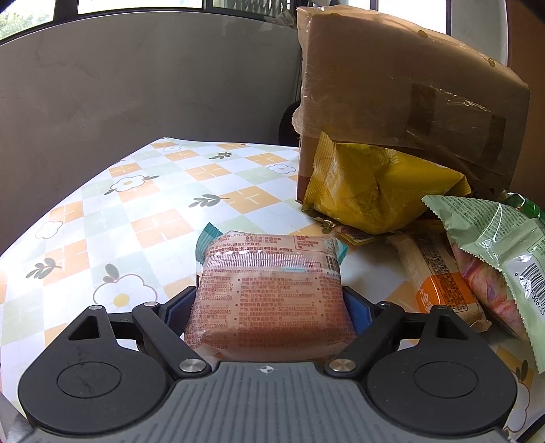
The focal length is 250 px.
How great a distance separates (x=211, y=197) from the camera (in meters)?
0.301

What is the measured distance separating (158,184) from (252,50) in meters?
1.204

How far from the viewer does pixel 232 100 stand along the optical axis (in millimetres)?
1210

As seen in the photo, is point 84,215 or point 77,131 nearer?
point 84,215

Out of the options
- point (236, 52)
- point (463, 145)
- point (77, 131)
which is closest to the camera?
point (463, 145)

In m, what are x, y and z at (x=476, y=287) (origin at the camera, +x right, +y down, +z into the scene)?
(0.145, 0.043, 0.131)

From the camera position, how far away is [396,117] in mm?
206

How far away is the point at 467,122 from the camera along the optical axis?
188mm

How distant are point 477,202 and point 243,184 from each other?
10.75 inches

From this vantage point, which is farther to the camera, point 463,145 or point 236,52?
point 236,52

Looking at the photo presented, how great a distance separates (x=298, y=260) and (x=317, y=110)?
160 mm

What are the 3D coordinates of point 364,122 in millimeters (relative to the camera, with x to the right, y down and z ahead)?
(90, -99, 216)

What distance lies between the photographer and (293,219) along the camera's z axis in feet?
0.875

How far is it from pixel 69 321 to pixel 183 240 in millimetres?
129

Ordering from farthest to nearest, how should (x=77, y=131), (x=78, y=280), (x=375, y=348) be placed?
(x=77, y=131) > (x=78, y=280) > (x=375, y=348)

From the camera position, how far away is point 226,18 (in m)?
0.935

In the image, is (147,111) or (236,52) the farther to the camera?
(236,52)

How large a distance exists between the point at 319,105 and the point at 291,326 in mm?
198

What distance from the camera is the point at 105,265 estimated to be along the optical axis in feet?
0.624

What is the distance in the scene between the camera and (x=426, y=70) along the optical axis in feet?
0.559

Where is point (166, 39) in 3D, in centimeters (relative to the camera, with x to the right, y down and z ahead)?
(-44.7, -80.6, 80.3)

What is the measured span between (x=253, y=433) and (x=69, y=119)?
1.092 metres

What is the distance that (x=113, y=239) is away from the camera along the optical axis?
0.727ft
